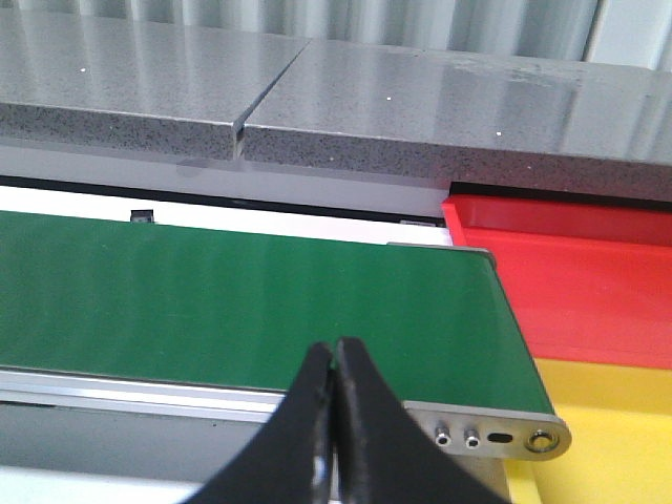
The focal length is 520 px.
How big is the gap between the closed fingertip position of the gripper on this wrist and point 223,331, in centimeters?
17.7

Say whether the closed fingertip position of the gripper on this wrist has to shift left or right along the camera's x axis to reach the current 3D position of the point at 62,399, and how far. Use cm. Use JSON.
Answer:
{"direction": "left", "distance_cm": 13.3}

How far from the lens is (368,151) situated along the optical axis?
51.7 centimetres

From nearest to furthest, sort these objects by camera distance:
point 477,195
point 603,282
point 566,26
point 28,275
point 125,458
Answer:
1. point 125,458
2. point 28,275
3. point 603,282
4. point 477,195
5. point 566,26

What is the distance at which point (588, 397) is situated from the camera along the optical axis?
0.341 metres

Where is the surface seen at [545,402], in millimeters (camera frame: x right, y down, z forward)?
(103, 79, 253)

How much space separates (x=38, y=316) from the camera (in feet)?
0.921

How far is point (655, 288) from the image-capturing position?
47.9cm

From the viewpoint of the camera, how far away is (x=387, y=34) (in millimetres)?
1073

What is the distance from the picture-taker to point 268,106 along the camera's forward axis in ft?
1.897

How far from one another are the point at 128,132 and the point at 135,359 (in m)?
0.330

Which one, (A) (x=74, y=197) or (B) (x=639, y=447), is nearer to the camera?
(B) (x=639, y=447)

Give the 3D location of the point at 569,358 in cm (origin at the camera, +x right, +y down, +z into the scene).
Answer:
(15.4, 7.7, 33.8)

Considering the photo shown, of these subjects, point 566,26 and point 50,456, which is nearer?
point 50,456

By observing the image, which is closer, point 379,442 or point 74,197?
point 379,442

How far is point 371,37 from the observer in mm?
1077

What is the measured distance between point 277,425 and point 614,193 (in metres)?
0.528

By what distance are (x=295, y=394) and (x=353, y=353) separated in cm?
2.0

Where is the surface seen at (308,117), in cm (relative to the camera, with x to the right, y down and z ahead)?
(-2.6, -13.1, 55.3)

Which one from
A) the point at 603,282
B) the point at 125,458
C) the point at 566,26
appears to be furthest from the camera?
the point at 566,26

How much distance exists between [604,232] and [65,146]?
0.568 meters

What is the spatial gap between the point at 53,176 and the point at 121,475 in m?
0.396

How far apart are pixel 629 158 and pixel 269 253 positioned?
1.225 feet

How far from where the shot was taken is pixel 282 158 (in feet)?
1.730

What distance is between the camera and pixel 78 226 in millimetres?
366

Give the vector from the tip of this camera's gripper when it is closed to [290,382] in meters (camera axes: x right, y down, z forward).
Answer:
(-0.024, 0.037, 0.135)

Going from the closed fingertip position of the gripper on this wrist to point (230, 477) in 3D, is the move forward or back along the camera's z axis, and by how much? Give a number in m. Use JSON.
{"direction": "back", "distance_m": 0.051}
